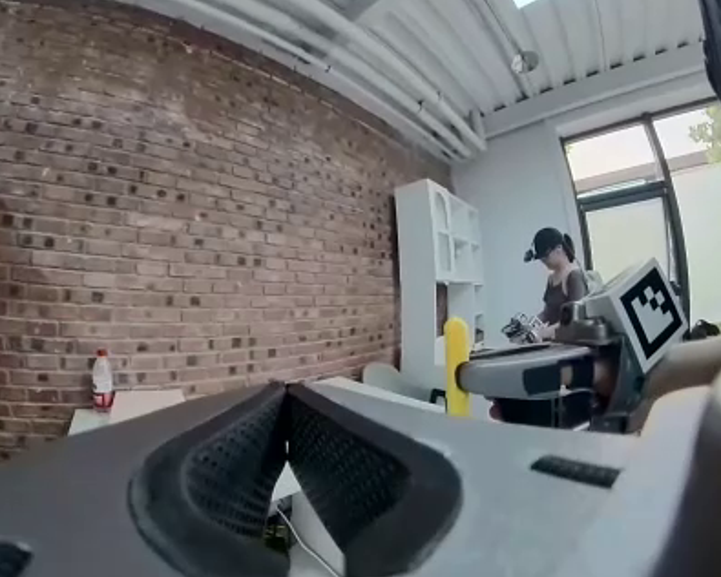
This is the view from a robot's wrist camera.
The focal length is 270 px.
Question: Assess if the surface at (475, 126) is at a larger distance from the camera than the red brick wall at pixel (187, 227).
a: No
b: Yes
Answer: b: Yes

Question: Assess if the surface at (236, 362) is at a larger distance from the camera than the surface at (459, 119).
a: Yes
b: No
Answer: b: No

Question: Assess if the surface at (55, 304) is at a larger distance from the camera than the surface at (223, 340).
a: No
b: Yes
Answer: a: No

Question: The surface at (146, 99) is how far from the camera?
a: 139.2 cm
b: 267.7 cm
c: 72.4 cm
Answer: c: 72.4 cm

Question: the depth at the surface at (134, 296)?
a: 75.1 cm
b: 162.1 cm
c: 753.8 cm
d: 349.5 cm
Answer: a: 75.1 cm

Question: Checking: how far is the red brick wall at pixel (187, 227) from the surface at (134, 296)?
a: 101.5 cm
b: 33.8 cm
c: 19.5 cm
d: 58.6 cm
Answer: b: 33.8 cm

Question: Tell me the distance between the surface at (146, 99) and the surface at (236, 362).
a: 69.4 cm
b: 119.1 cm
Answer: b: 119.1 cm

